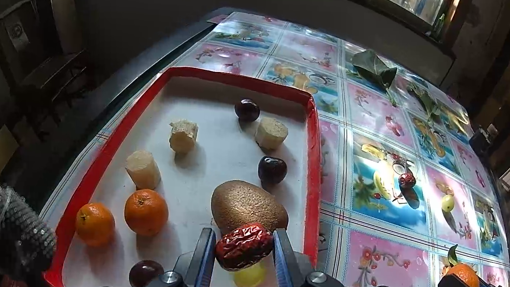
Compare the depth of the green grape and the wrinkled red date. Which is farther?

Checking the green grape against the wrinkled red date, the farther from the camera turns out to be the green grape.

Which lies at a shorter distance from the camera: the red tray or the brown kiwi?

Out of the red tray and the brown kiwi, closest to the camera is the brown kiwi.

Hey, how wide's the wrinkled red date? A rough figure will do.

The breadth of the wrinkled red date is about 21 millimeters.

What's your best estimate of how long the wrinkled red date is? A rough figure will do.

Measured along its longest side, the wrinkled red date is about 31 millimeters.

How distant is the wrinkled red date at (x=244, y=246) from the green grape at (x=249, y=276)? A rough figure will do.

The distance separating the green grape and the wrinkled red date is roughly 55 millimeters.

